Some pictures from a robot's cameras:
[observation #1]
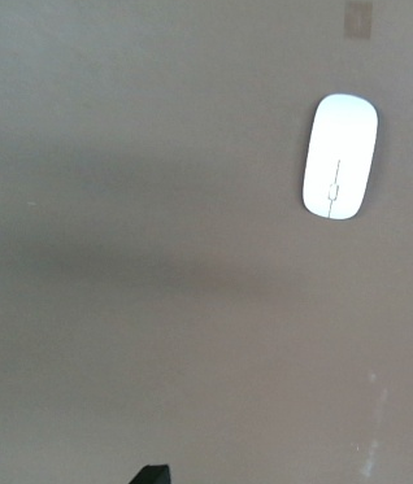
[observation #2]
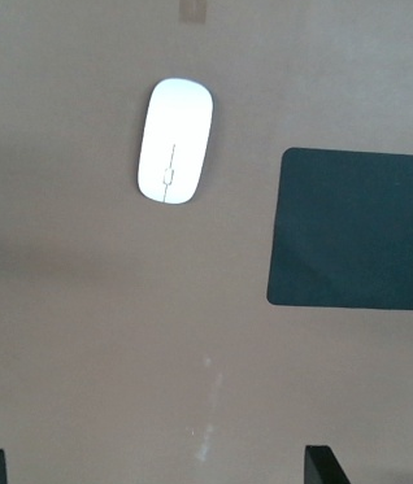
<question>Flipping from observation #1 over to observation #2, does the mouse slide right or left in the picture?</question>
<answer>Left.</answer>
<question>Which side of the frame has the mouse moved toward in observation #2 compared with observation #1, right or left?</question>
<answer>Left.</answer>
